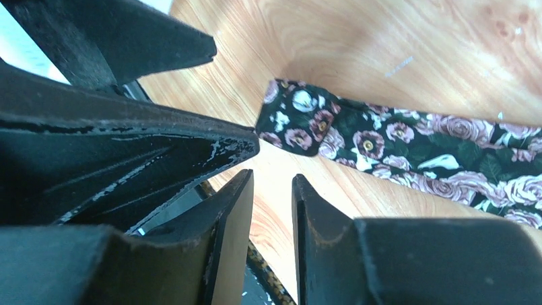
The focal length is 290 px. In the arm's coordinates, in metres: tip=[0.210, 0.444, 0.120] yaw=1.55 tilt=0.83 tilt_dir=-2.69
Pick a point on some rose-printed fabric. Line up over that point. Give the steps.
Rose-printed fabric: at (494, 166)
Where the gripper would land: (310, 156)
Offset right in the image ≈ 0.109 m
Offset up in the image ≈ -0.004 m
Image right, in the arm's axes = (cos(yaw), sin(yaw)) = (cos(1.55), sin(1.55)) = (0.021, 1.000)
Image up, in the arm's axes = (-sin(yaw), cos(yaw)) = (-1.000, 0.021)
Move = offset right × image right + offset up × image up = 0.109 × (0.021, 1.000) + (-0.004) × (-1.000, 0.021) = (0.006, 0.109) m
Target = tip + move = (0.210, 0.444) + (0.006, 0.109) = (0.216, 0.553) m
Distance to move = √(0.006² + 0.109²) = 0.109 m
Already lined up (within 0.02 m)? 0.109 ≥ 0.02, so no
